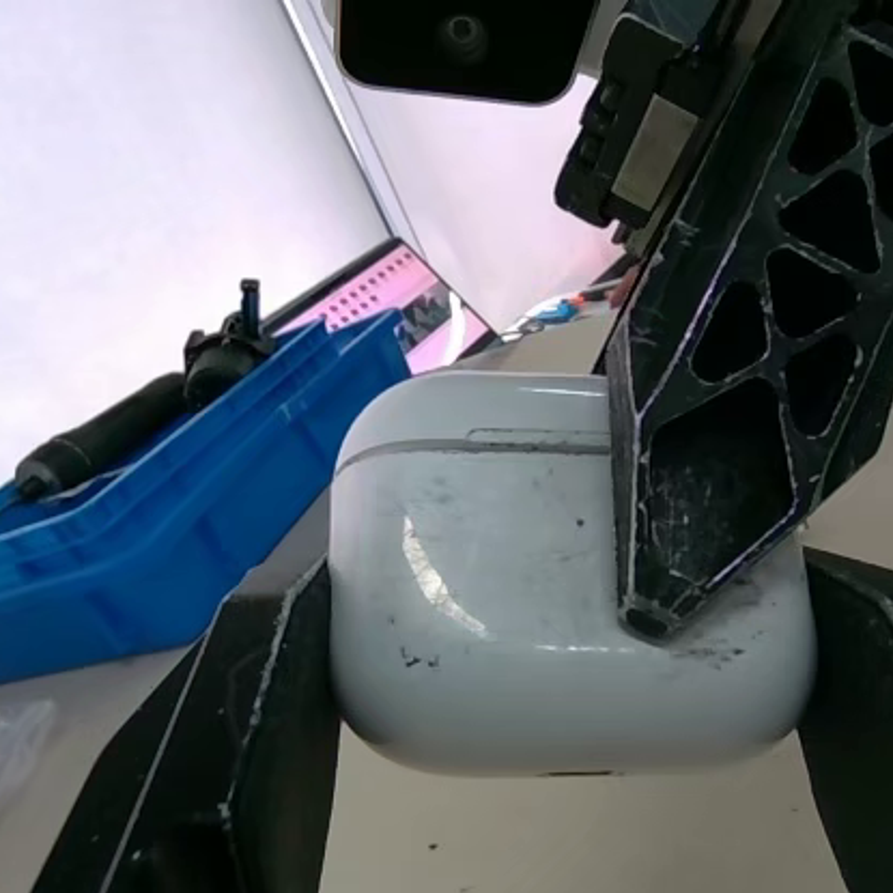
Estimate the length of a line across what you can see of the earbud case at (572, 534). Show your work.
Physical size ≈ 4.2 cm
Edges: (572, 377), (572, 773)
Apparent size = 773 − 377 = 396 px
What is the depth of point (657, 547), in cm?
7.9
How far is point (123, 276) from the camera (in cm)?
96.4
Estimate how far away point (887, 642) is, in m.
0.07
